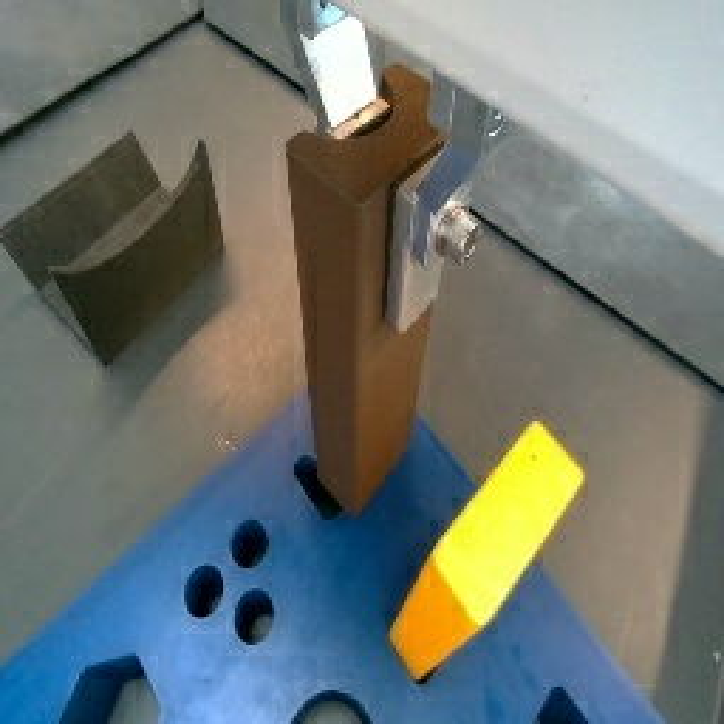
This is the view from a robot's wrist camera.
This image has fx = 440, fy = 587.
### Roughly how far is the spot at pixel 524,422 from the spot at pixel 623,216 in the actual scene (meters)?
about 0.159 m

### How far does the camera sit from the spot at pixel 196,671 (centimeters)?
about 19.9 cm

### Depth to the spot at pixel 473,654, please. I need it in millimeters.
about 209 mm

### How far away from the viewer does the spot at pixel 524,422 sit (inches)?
about 12.6 in

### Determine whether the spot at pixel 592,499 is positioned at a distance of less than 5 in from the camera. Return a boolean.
false

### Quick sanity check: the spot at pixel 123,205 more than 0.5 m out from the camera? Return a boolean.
false

